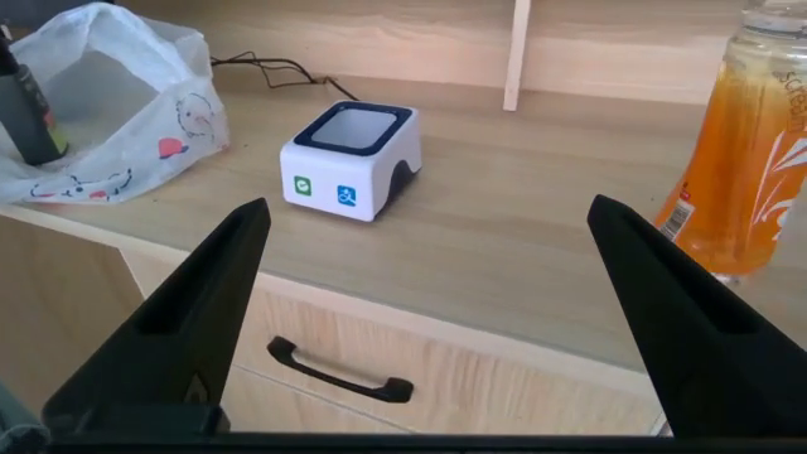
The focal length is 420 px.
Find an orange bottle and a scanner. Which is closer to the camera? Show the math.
Orange bottle: pixel (757, 150), depth: about 22.7 cm
Scanner: pixel (351, 160), depth: about 33.7 cm
Compare the depths: 22.7 < 33.7
Closer to the camera: orange bottle
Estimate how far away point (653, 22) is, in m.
0.535
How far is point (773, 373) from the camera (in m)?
0.066
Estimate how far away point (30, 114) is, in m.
0.462
